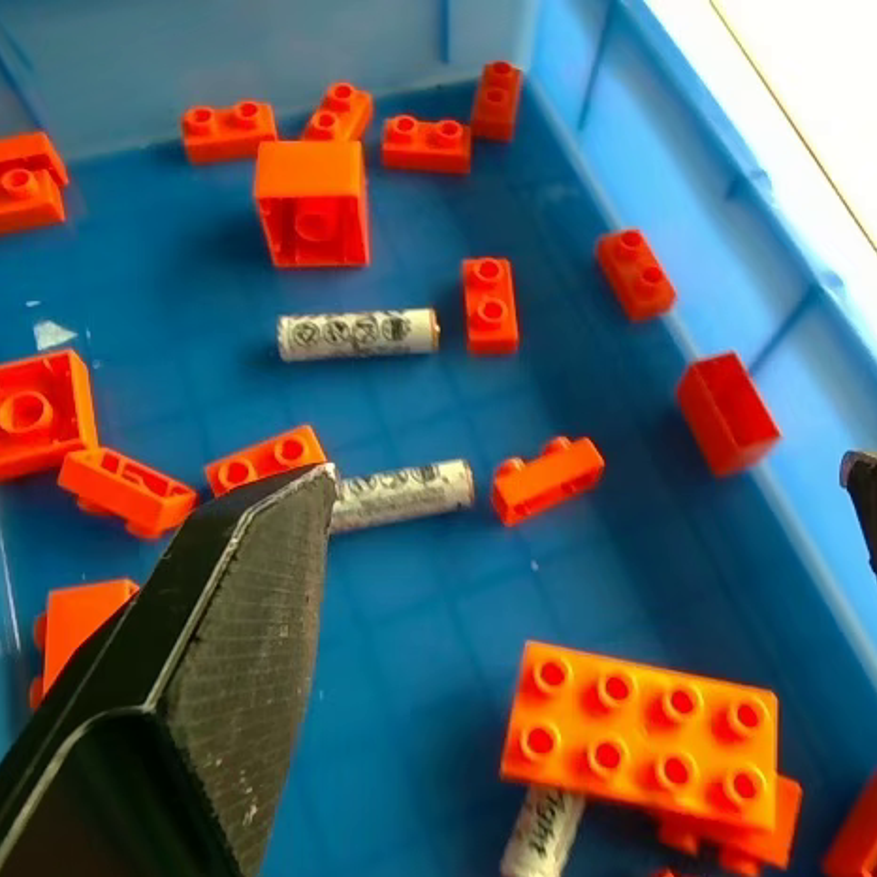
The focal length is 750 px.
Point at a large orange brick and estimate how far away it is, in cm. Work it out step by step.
Position in the image: (642, 727)
Edges: (513, 709), (776, 764)
Apparent span = √((776 − 513)² + (764 − 709)²) = 269 px
Actual span ≈ 5.9 cm
Distance from the camera = focal length × actual span ÷ apparent span = 750 × 5.9 ÷ 269 = 16.4 cm
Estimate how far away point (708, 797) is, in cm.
15.7
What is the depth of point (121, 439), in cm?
20.9
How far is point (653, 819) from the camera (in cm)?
17.2
